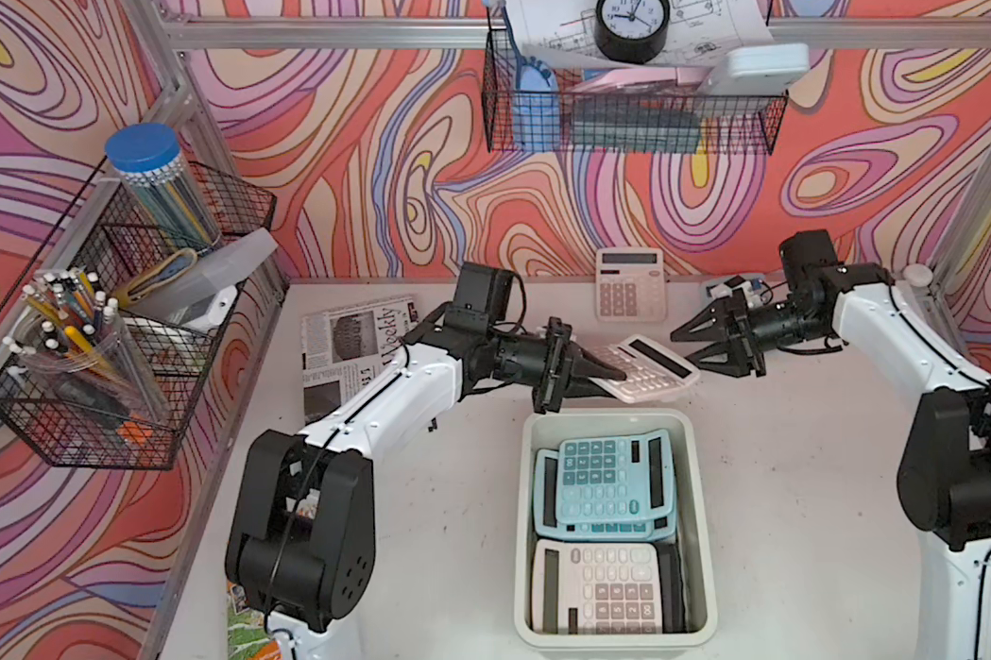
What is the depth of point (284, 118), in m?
1.02
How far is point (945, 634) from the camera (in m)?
0.62
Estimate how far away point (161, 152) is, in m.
0.70
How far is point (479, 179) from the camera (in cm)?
111.0
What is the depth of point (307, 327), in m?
1.11
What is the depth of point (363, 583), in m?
0.54
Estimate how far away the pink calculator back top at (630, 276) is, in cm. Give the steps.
Edge pixels: (594, 276), (665, 276)
Real size ~ 12.4 cm
Apparent size = 665 - 594 = 71 px
Focal length ~ 690 px
Distance = focal length * real size / apparent size = 690 * 12.4 / 71 = 120.5 cm
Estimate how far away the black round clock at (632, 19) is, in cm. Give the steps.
Edge pixels: (595, 19), (670, 19)
Real size ~ 8.6 cm
Apparent size = 670 - 595 = 75 px
Distance = focal length * real size / apparent size = 690 * 8.6 / 75 = 79.1 cm
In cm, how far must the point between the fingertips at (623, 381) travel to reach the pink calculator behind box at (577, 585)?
24.1
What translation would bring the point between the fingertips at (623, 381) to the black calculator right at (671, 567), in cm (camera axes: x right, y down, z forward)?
5.5, 21.9, 0.0
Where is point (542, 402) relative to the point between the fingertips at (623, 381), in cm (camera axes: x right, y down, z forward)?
-9.3, 2.1, -3.9
